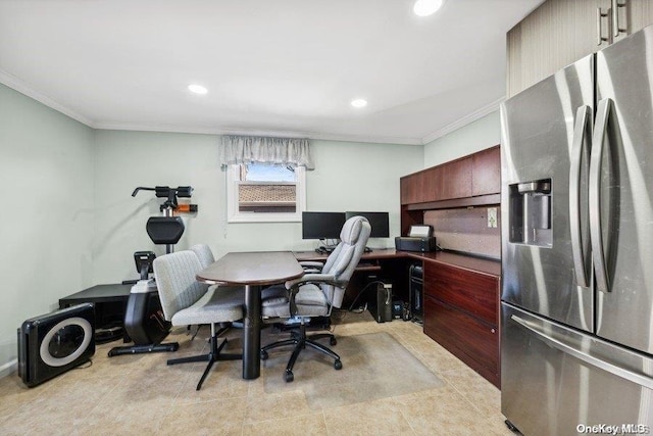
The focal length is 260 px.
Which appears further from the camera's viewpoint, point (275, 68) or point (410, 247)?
point (410, 247)

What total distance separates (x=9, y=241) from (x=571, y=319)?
3739 millimetres

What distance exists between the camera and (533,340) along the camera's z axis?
1266mm

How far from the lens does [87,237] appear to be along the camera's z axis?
9.64 ft

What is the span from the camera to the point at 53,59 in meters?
1.87

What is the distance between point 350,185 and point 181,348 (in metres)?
2.74

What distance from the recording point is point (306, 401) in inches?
66.0

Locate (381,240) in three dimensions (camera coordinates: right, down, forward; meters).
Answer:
(0.80, 0.33, 3.76)

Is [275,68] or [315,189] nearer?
[275,68]

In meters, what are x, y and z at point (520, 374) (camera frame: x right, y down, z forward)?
(1.01, 0.81, 1.33)

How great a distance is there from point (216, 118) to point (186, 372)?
101 inches

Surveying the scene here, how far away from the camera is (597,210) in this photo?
95 cm

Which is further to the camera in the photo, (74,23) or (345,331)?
(345,331)

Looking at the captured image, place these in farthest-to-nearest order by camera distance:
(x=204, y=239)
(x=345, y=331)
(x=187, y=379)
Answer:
(x=204, y=239) → (x=345, y=331) → (x=187, y=379)

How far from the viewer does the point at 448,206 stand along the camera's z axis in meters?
2.79

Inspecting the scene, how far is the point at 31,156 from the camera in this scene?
2258 millimetres

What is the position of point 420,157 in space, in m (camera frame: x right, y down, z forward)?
(1.45, -0.92, 3.91)

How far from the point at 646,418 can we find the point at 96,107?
432 centimetres

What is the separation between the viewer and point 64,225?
2625mm

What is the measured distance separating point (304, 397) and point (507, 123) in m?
2.09

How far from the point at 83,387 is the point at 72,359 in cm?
35

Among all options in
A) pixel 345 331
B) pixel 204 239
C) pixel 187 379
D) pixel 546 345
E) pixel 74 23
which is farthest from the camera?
pixel 204 239

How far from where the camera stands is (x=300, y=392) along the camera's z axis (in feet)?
5.78
